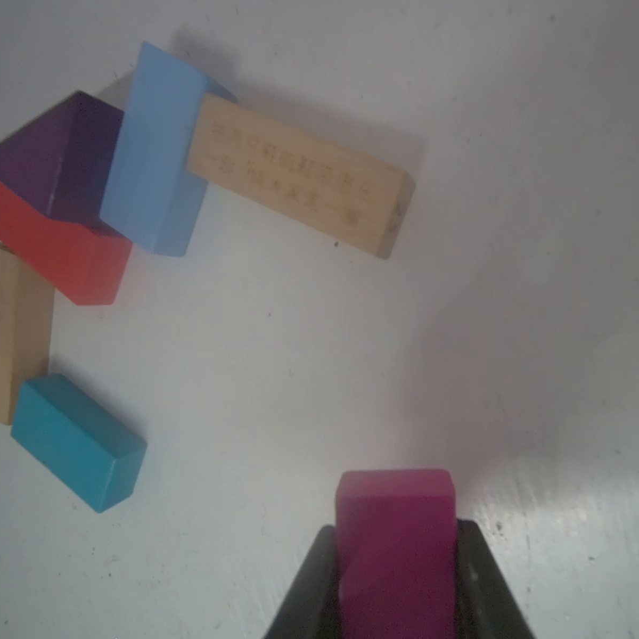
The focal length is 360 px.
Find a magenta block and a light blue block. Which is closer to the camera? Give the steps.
Magenta block: at (394, 507), depth ≈ 7.9 cm
Light blue block: at (68, 431), depth ≈ 14.2 cm
Depths: 7.9 < 14.2
Closer: magenta block
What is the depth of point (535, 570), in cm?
11.0
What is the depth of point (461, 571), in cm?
7.6
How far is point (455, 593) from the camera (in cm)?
7.7
